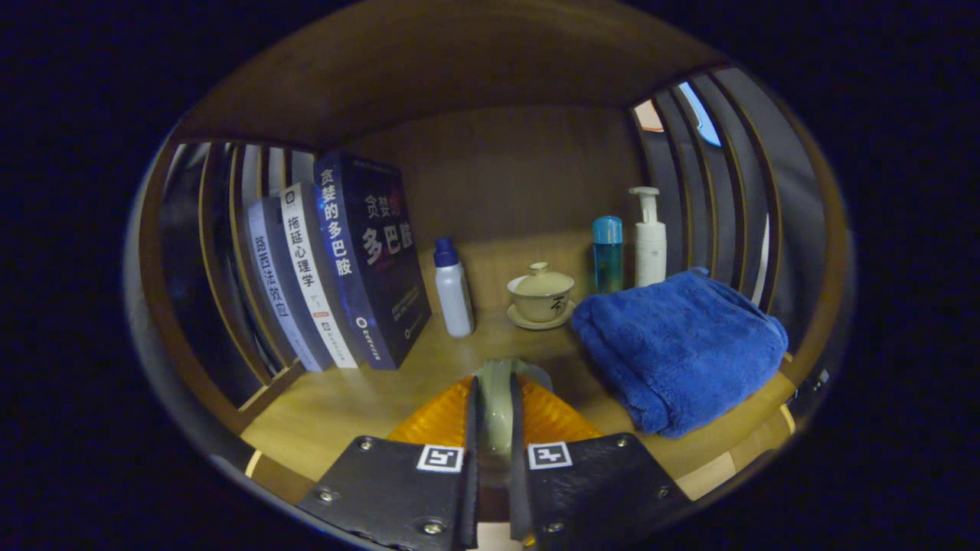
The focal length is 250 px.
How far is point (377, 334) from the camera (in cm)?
23.0
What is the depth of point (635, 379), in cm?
14.0
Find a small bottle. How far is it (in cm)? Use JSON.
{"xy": [450, 276], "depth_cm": 28.0}
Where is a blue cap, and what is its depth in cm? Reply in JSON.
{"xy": [607, 226], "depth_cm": 26.6}
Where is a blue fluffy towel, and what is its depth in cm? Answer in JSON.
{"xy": [685, 345], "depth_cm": 13.7}
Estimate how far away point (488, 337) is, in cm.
30.1
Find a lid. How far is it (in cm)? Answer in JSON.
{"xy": [546, 282], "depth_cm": 28.4}
